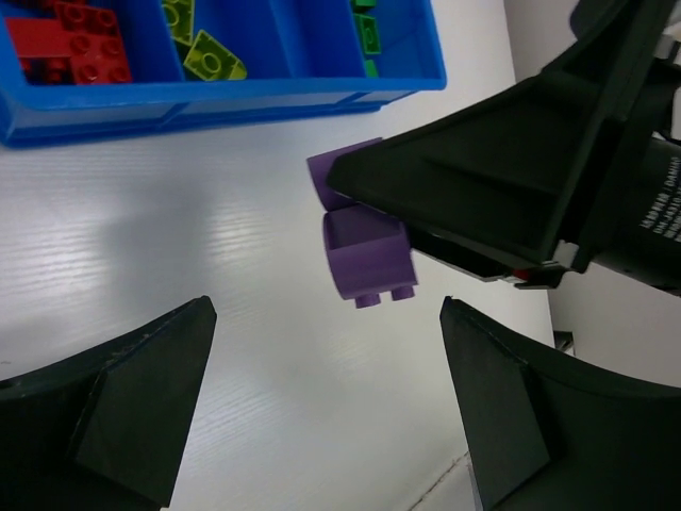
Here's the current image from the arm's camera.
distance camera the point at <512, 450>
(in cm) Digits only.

8.9

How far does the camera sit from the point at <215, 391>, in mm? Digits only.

301

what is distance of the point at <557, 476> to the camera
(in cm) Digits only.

7.1

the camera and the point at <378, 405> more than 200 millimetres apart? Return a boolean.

true

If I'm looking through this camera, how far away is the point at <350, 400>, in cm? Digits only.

39.2

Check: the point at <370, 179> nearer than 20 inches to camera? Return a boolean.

true

